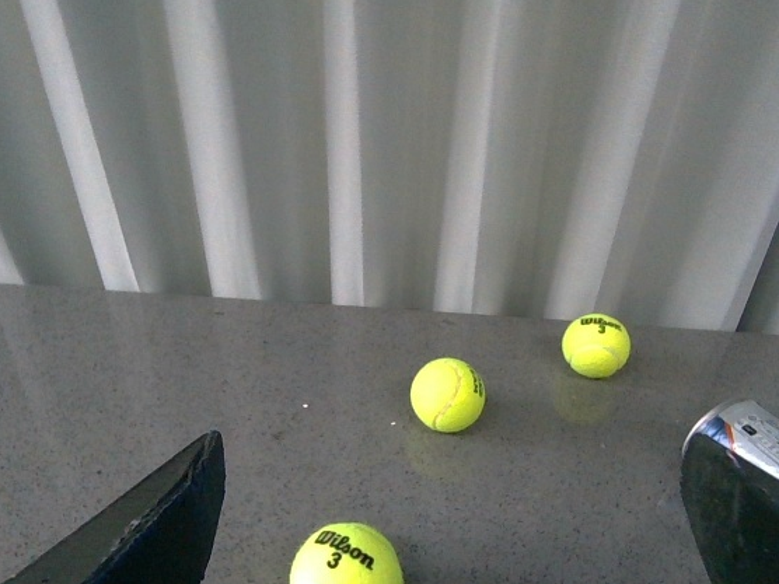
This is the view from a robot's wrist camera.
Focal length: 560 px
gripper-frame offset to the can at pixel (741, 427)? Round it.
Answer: right by 22 cm, down by 16 cm, forward by 21 cm
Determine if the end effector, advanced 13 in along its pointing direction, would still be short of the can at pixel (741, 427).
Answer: no
